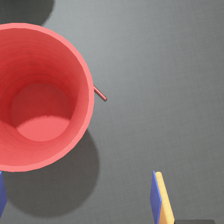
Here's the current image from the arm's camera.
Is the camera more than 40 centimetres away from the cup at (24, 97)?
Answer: No.
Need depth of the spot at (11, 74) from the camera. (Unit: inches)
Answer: 8.5 inches.
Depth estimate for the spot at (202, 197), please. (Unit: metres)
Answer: 0.264 metres.
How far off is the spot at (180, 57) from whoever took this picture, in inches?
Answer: 10.8 inches.
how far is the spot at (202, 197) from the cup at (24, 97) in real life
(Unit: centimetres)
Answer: 18.8 centimetres.
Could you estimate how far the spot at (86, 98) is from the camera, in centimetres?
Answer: 16.7 centimetres.
